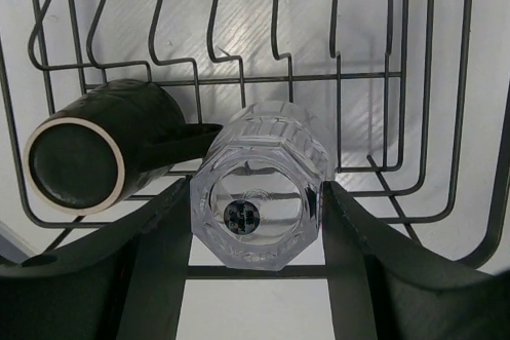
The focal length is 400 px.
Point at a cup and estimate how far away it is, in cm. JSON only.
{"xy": [122, 136], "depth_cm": 19.3}
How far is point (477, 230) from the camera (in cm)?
29.9
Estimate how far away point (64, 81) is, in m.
0.281
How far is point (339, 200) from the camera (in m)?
0.123
